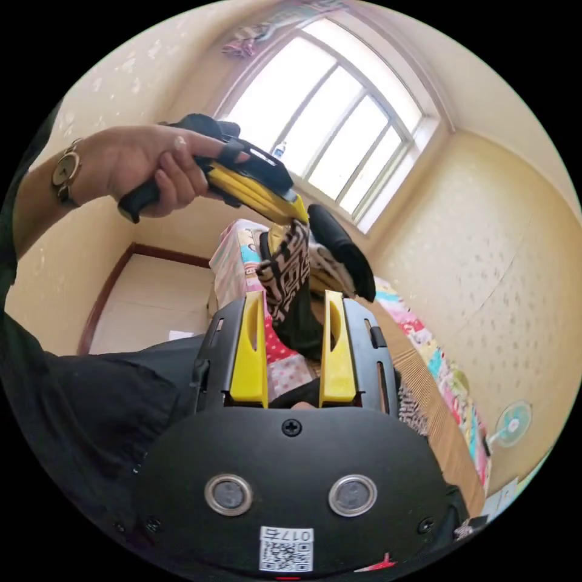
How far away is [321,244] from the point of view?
0.645 meters
